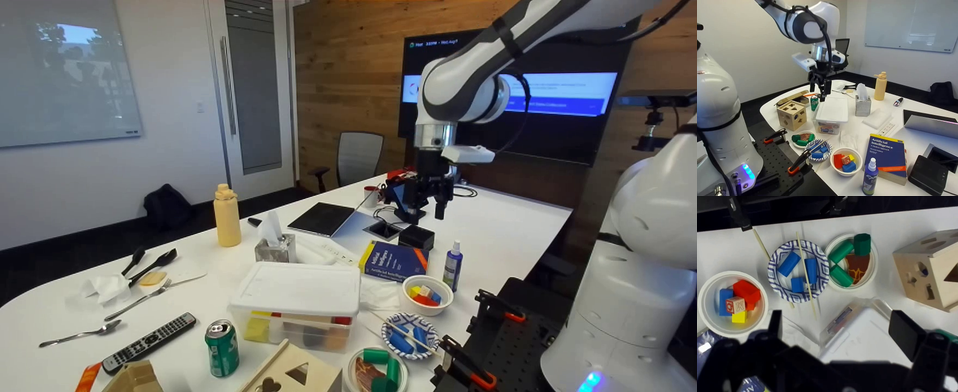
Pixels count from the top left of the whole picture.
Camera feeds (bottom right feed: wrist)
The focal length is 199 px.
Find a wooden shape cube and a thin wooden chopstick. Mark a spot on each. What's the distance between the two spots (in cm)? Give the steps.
Wooden shape cube: at (919, 274), depth ~ 48.5 cm
Thin wooden chopstick: at (802, 256), depth ~ 47.8 cm
Difference in the image plane ~ 28.7 cm
Depth difference = 48.5 - 47.8 = 0.7 cm
Total distance = sqrt(difference in the image plane**2 + depth difference**2) = sqrt(28.7**2 + 0.7**2) = 28.7 cm
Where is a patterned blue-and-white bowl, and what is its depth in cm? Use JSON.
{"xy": [771, 269], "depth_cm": 47.0}
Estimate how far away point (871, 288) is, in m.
0.560
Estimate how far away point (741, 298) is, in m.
0.453
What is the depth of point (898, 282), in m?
0.567
